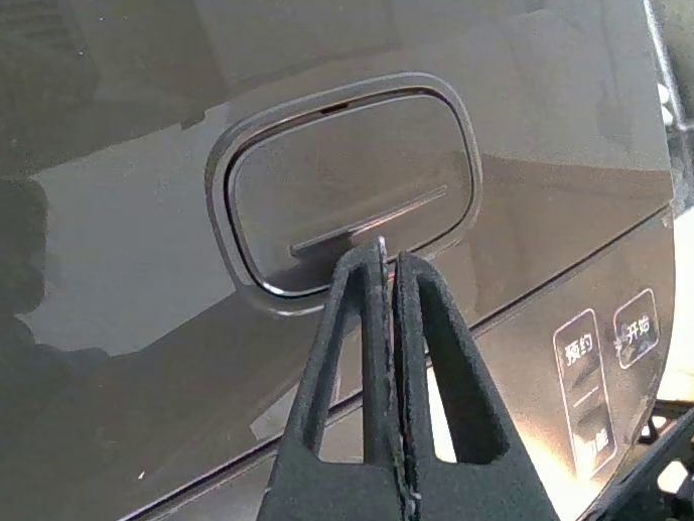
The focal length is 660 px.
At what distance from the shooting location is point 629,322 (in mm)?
198

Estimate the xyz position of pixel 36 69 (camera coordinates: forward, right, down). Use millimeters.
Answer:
(120, -57, -35)

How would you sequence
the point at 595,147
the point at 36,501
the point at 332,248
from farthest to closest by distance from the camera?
1. the point at 595,147
2. the point at 332,248
3. the point at 36,501

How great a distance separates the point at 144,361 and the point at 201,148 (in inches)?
1.75

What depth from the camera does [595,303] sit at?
0.19 metres

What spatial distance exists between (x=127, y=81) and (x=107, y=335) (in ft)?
0.16

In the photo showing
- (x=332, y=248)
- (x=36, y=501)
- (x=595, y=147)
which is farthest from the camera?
(x=595, y=147)

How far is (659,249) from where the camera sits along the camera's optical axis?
20.8 cm

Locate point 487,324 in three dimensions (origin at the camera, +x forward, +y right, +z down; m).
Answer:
(0.163, 0.034, 0.016)

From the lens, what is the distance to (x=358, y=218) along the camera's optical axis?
5.78 inches

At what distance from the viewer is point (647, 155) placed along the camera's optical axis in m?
0.20

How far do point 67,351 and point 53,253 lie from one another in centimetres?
1.8

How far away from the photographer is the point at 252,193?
137 millimetres

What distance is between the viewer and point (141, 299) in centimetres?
12.6

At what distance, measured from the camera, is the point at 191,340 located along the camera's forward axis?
130mm

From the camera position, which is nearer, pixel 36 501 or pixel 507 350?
pixel 36 501

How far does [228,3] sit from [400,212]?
0.189 feet

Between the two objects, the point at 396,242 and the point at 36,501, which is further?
the point at 396,242

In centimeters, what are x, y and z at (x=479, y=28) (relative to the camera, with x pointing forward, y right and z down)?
(16.1, 3.1, -5.5)

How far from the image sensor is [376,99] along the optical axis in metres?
0.15

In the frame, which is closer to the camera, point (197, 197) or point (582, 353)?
point (197, 197)

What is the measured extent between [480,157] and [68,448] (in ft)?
0.36
